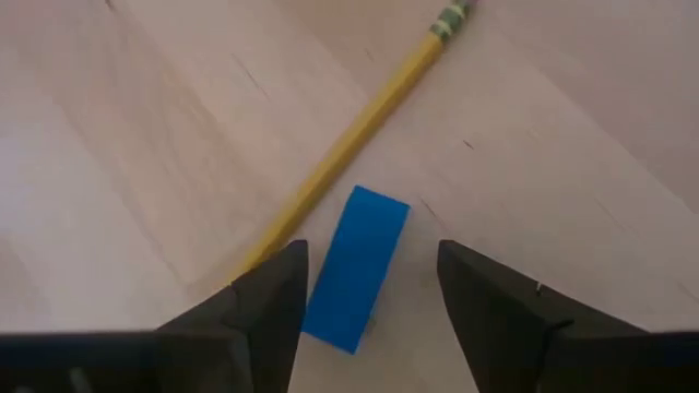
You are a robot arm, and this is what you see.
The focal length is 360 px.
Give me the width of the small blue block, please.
Approximately 0.019 m.
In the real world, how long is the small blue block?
around 0.049 m
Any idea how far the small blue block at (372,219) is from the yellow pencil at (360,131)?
Roughly 0.030 m in a straight line.
